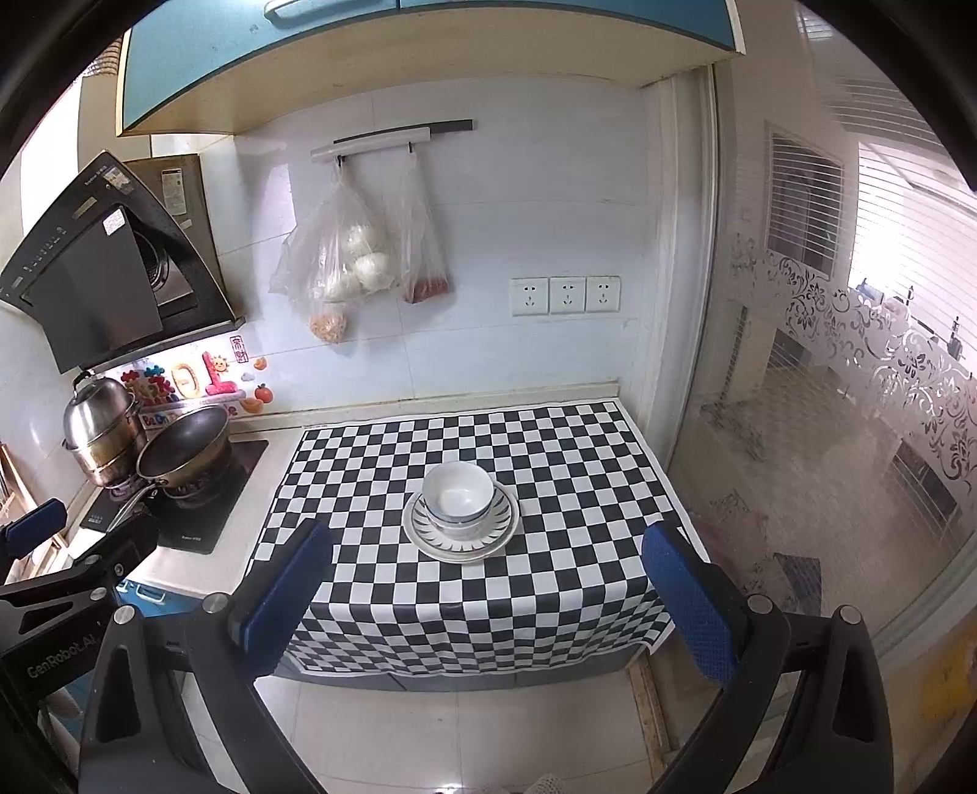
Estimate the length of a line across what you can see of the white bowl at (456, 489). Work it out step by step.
Real span ≈ 9.7 cm
Edge pixels: (422, 492), (493, 492)
Span in the image = 493 - 422 = 71 px
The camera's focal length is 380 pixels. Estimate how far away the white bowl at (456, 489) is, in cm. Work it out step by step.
Depth = focal length * real span / span in the image = 380 * 9.7 / 71 = 51.9 cm
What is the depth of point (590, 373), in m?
0.839
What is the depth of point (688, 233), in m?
0.516
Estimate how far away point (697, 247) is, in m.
0.523
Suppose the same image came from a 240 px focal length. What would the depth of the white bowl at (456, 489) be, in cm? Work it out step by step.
Depth = focal length * real span / span in the image = 240 * 9.7 / 71 = 32.8 cm
